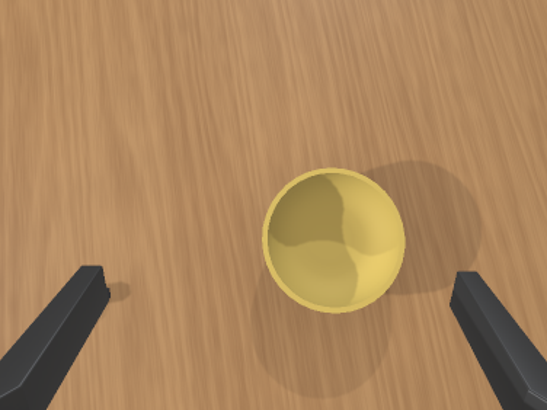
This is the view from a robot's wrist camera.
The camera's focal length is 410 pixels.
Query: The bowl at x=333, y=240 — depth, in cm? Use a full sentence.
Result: Measured from the camera, the bowl at x=333, y=240 is 25.6 centimeters away.
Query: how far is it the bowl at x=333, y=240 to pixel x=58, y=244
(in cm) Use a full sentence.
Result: distance from the bowl at x=333, y=240 to pixel x=58, y=244 is roughly 16.7 centimeters
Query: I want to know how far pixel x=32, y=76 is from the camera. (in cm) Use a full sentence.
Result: The range from the camera to pixel x=32, y=76 is 27.5 centimeters.
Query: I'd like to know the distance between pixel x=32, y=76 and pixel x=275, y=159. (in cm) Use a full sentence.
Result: The real-world distance between pixel x=32, y=76 and pixel x=275, y=159 is approximately 16.9 centimeters.
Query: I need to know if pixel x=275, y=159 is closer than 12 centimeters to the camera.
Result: nope
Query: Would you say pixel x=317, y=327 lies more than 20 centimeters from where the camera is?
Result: yep
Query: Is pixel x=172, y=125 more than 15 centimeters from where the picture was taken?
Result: yep
